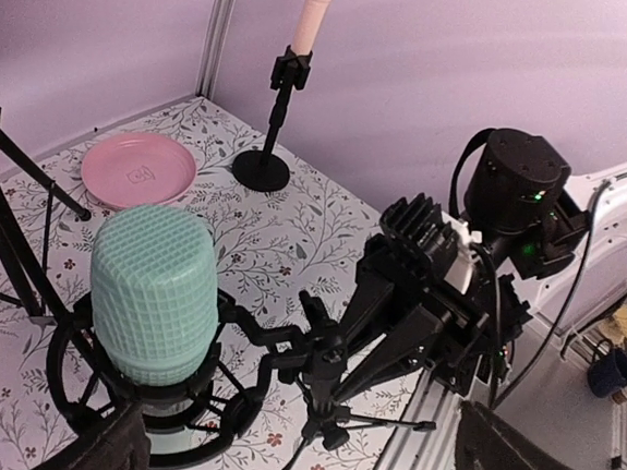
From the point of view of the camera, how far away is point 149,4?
558 mm

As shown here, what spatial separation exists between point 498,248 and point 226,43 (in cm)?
76.2

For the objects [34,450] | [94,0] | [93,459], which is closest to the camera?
[93,459]

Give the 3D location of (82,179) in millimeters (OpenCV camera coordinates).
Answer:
(-358, -88, 497)

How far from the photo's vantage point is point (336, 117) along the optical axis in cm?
73.2

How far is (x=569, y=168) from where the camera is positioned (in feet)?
0.73

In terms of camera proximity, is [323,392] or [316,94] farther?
[316,94]

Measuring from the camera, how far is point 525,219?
0.756 ft

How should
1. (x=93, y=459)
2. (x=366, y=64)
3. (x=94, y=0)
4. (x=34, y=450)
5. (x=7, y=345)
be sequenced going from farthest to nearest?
(x=366, y=64)
(x=94, y=0)
(x=7, y=345)
(x=34, y=450)
(x=93, y=459)

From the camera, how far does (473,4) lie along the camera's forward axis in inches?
19.29

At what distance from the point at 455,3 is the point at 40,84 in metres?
0.70

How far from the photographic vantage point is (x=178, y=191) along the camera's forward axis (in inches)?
22.73

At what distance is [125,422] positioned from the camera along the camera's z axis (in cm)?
7.8

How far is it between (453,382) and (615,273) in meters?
0.41

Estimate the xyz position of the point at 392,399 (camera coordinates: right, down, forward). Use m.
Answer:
(0.108, 0.223, 0.465)

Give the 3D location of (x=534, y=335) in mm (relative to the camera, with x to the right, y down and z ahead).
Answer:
(452, 202, 649)

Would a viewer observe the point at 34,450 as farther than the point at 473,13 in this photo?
No

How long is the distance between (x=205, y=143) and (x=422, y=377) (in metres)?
0.57

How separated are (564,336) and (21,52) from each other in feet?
3.73

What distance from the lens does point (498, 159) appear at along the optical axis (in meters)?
0.22

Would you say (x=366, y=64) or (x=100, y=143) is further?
(x=366, y=64)

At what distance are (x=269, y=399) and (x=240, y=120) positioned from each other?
0.60 m

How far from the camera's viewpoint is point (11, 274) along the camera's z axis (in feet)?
0.93
